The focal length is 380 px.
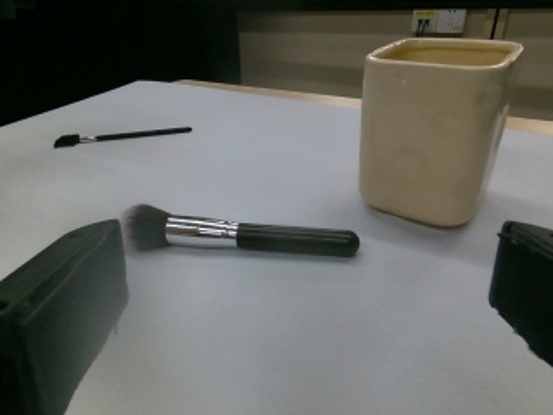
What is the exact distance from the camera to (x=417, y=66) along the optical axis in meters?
0.211

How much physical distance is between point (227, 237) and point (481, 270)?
157mm

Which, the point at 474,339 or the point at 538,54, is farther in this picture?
the point at 538,54

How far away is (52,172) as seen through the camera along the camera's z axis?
15.20 inches

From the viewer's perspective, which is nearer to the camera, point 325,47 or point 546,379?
point 546,379

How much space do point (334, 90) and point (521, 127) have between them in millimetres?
1272

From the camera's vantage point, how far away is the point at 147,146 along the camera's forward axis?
16.67 inches

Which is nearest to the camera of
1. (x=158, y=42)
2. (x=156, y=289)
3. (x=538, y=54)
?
(x=156, y=289)

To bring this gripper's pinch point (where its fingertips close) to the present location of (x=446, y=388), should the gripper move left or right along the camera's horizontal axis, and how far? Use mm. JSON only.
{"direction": "right", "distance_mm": 67}

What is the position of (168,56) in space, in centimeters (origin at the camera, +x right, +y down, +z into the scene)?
(-34.5, -48.3, 118.8)

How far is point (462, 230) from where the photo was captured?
0.256 metres

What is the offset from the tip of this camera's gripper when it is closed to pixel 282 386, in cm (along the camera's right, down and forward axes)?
(-0.5, 7.6, 5.9)

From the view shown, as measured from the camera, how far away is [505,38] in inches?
49.45

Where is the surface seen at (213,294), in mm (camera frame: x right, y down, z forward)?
(-38, 52, 223)

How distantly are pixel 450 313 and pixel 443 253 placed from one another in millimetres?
51

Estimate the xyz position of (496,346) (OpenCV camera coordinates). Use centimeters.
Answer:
(10.6, 6.7, 18.0)

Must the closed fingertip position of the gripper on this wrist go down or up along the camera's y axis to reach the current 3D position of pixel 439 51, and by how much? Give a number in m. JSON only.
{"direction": "up", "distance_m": 0.118}

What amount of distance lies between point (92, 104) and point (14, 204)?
0.303 m

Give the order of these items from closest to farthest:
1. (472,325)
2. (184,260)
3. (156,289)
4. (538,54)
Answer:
(472,325)
(156,289)
(184,260)
(538,54)

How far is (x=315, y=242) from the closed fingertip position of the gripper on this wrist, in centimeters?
13.0

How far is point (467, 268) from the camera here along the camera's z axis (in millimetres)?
225

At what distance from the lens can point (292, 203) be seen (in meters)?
0.301

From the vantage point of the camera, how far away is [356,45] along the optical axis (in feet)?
4.917

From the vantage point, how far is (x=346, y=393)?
6.55 inches

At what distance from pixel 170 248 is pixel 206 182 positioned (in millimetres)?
94

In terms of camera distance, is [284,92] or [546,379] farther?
[284,92]
